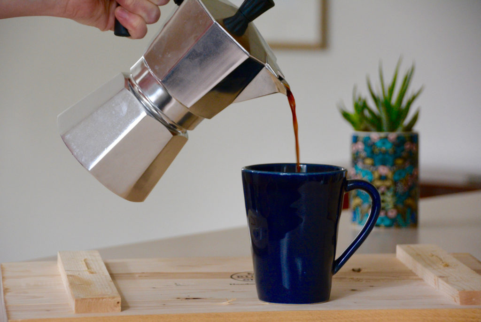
How far away from the viewer does the blue ceramic mug located at (298,228) sit in centimetres?

64.7 cm.

Am I right that the light wood plank located at (88,282) is wider than 1.8 cm?

Yes.

What's the patterned flower pot located at (386,176)'s width in centimetres?

8.2 cm.

Whats the length of the patterned flower pot located at (386,176)
Report lengths in centimetres.

11.6 cm.

What is the longest measurement of the mug rim located at (293,164) in centimetres?

8.5 cm.

which one is more distant the patterned flower pot located at (386,176) or the mug handle located at (368,222)

The patterned flower pot.

Judging by the image, how wide do you think the mug handle located at (368,222) is in centimetres?

3.7 cm.

